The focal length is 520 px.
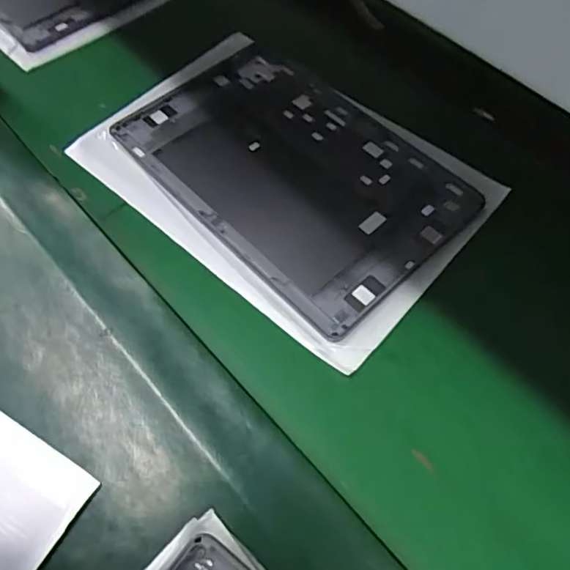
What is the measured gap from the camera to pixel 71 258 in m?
0.385

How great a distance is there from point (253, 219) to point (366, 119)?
15.1 cm

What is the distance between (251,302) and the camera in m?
0.366

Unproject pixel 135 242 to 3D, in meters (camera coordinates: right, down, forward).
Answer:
(-0.115, -0.032, 0.398)

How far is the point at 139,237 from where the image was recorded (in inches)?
15.82

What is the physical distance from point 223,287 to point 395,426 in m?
0.151

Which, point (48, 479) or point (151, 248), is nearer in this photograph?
point (48, 479)

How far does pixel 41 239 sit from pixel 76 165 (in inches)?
3.22

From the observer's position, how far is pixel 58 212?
412mm

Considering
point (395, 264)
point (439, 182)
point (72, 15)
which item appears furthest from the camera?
point (72, 15)

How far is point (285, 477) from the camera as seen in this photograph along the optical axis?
0.295 metres

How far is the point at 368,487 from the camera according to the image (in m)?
0.300

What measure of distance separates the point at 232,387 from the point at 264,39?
47.5 cm

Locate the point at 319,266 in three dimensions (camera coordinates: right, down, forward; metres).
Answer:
(0.024, -0.013, 0.369)

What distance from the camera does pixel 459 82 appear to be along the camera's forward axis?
1.461ft

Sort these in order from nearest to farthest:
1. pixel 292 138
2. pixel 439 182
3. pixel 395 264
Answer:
pixel 395 264 < pixel 439 182 < pixel 292 138

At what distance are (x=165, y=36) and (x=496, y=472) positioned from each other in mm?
532

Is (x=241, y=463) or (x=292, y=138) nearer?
(x=241, y=463)

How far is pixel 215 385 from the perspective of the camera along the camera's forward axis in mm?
322

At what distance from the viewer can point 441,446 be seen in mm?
305

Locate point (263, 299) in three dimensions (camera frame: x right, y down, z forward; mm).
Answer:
(-15, 10, 365)

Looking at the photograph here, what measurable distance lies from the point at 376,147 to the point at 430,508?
0.285m

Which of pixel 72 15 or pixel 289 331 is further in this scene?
pixel 72 15
